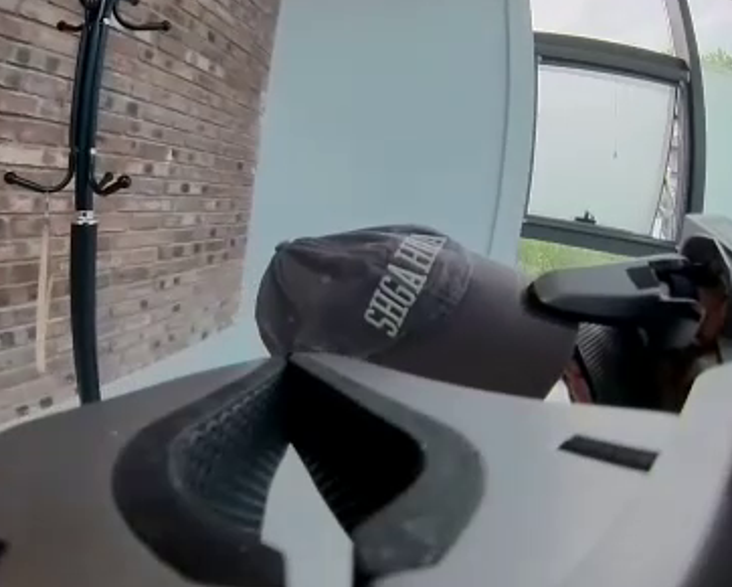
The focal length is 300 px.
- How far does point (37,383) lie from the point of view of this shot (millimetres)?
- The camera is 585 mm from point (37,383).
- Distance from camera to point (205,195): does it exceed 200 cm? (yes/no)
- No.
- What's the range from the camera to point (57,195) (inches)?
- Maybe 19.6 in.
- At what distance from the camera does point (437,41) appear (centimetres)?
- About 102.2 cm from the camera.
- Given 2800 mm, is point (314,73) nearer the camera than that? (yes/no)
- Yes.
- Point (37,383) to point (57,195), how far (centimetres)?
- 56.0 cm
